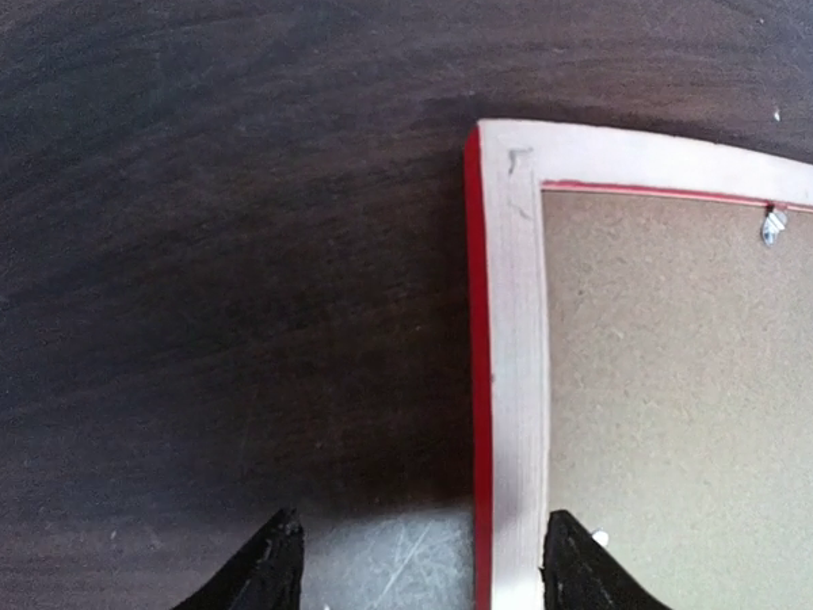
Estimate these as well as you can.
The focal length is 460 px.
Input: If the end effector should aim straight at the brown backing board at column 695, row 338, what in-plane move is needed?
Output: Adjust 8.2 centimeters right and 2.6 centimeters up.
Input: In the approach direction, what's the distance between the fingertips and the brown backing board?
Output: Still 4.3 centimeters.
